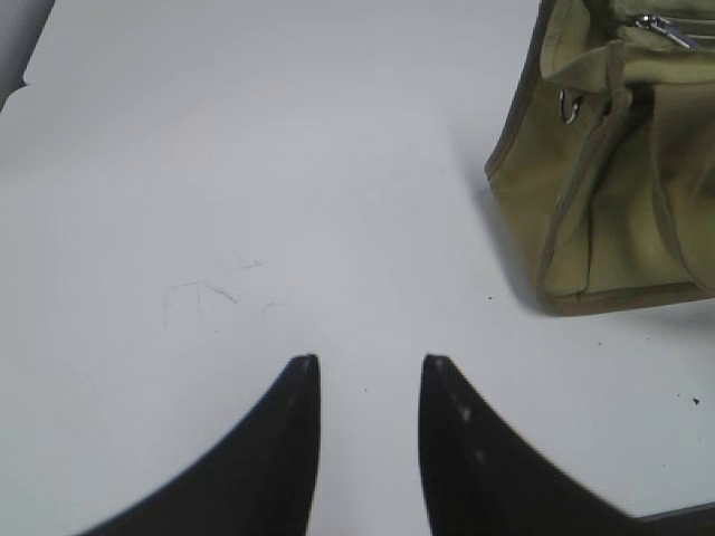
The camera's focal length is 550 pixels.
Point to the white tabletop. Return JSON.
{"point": [280, 168]}
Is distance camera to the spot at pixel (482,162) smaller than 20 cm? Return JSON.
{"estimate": false}
